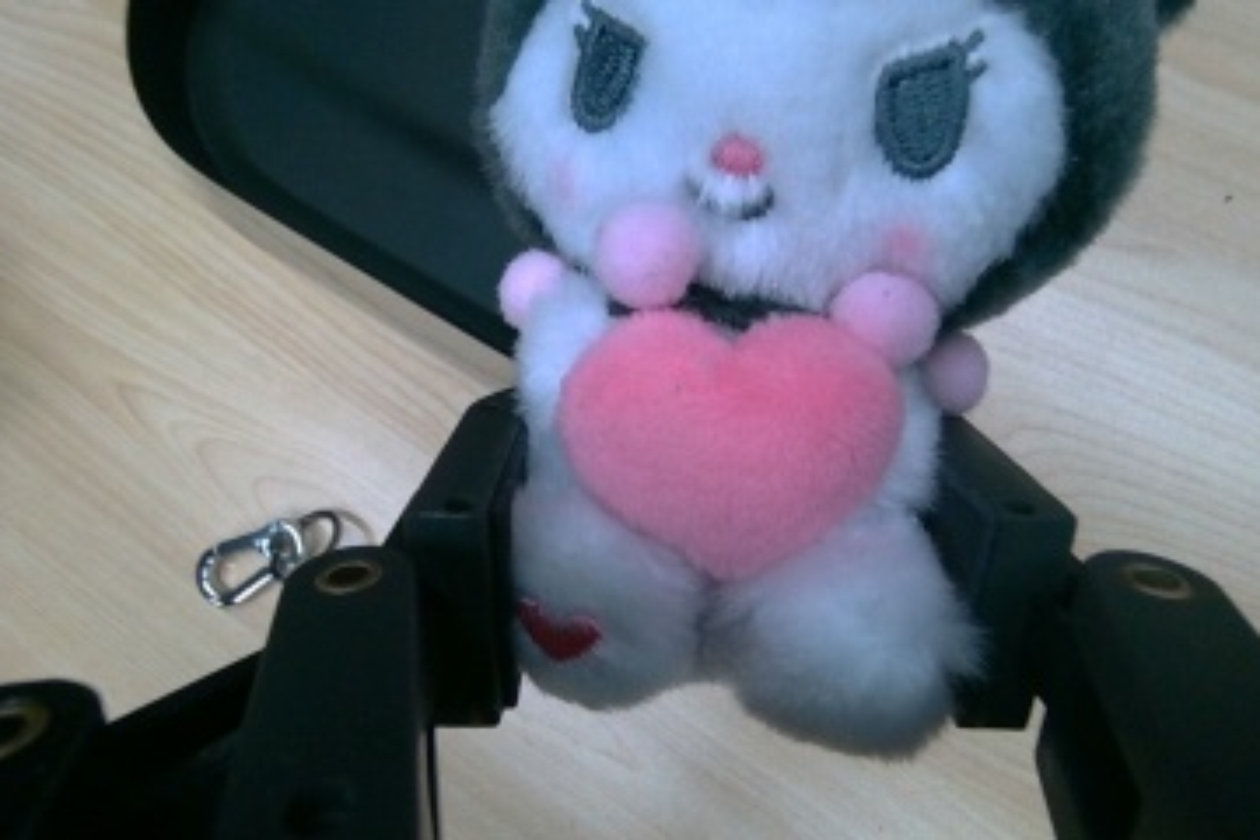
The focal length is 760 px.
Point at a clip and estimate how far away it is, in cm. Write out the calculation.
Pixel: (281, 540)
Opposite edges: (202, 587), (340, 518)
Apparent span = sqrt((340 - 202)^2 + (587 - 518)^2) = 154 px
Real span ≈ 6.0 cm
Distance from the camera = focal length * real span / apparent span = 760 * 6.0 / 154 = 29.6 cm
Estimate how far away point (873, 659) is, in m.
0.072
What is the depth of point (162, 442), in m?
0.298
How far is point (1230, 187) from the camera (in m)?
0.238
